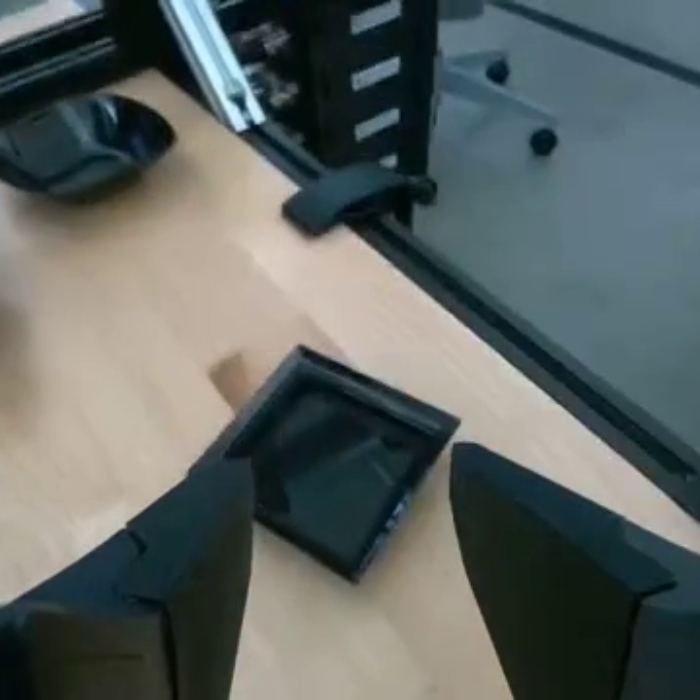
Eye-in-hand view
[request] fingertips—the flat square plate at (337, 461) distance in mm?
[reply] 87 millimeters.
